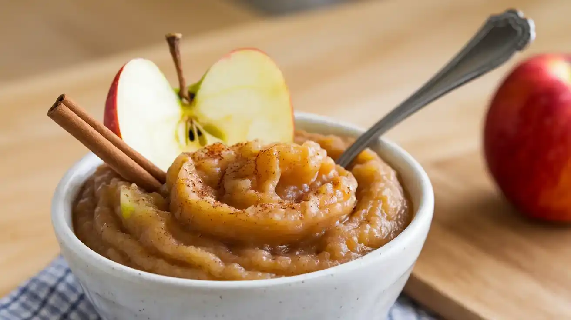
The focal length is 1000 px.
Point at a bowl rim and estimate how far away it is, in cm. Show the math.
Pixel: (185, 283)
Edges: (56, 234), (433, 208)
Size in the image = sqrt((433 - 56)^2 + (234 - 208)^2) = 378 px
Actual size: about 12.8 cm
Depth = focal length * actual size / size in the image = 1000 * 12.8 / 378 = 33.9 cm
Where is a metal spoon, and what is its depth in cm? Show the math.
Pixel: (457, 72)
Edges: (337, 161), (530, 19)
Size in the image = sqrt((530 - 337)^2 + (161 - 19)^2) = 240 px
Actual size: about 10.0 cm
Depth = focal length * actual size / size in the image = 1000 * 10.0 / 240 = 41.7 cm
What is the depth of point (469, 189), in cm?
50.0
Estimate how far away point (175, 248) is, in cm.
32.6
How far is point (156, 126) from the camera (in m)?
0.39
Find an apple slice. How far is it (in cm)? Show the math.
Pixel: (208, 111)
Edges: (105, 115), (288, 98)
Size in the image = sqrt((288 - 105)^2 + (115 - 98)^2) = 184 px
Actual size: about 7.3 cm
Depth = focal length * actual size / size in the image = 1000 * 7.3 / 184 = 39.7 cm
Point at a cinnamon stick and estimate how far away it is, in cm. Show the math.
Pixel: (102, 147)
Edges: (52, 106), (156, 190)
Size in the image = sqrt((156 - 52)^2 + (190 - 106)^2) = 134 px
Actual size: about 4.7 cm
Depth = focal length * actual size / size in the image = 1000 * 4.7 / 134 = 35.1 cm
